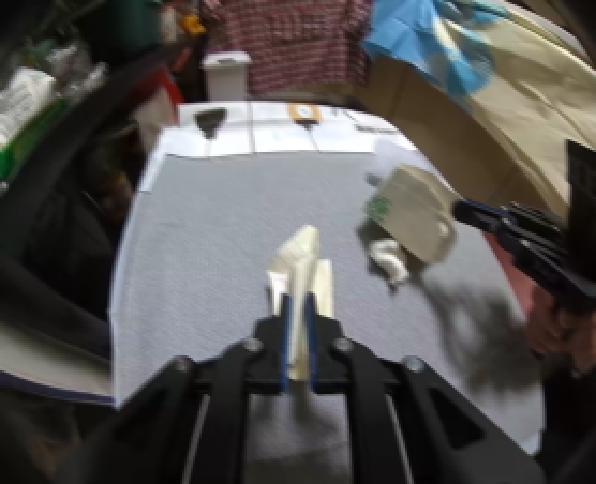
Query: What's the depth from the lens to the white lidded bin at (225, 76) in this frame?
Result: Maybe 69.5 centimeters.
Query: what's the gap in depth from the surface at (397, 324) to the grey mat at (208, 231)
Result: Estimated 3.1 centimeters.
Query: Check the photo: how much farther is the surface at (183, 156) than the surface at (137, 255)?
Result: 10.1 centimeters more distance.
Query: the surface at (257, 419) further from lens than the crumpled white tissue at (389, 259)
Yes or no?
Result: No
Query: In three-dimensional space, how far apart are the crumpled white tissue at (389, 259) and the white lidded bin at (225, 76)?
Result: About 91.3 centimeters.
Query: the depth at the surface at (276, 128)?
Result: Roughly 34.5 centimeters.
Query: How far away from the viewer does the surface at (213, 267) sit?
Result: Roughly 20.0 centimeters.
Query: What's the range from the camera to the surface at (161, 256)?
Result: Its depth is about 19.1 centimeters.
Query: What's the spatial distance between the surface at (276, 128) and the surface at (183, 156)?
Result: Close to 15.7 centimeters.
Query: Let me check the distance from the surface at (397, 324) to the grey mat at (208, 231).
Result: Looks like 20.7 centimeters.
